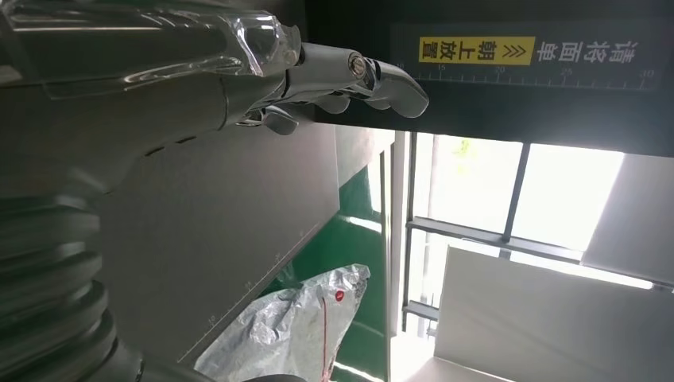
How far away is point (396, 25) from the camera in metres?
0.331

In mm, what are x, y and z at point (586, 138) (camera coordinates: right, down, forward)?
(214, -48, 292)

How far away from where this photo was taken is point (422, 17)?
0.316 metres

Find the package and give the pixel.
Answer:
[295, 325]

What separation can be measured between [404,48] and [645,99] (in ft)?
0.658

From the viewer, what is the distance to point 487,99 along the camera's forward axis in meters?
0.319

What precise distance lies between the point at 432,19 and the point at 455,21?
0.021 metres

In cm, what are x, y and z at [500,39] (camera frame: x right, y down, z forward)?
(14.0, -13.3, 29.3)

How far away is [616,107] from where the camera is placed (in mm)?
272

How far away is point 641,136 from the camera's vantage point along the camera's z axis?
0.273 m

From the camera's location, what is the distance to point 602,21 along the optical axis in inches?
10.02

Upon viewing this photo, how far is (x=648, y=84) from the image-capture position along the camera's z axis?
0.257 m

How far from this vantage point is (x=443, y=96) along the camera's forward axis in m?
0.338

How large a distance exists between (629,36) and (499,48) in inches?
3.46
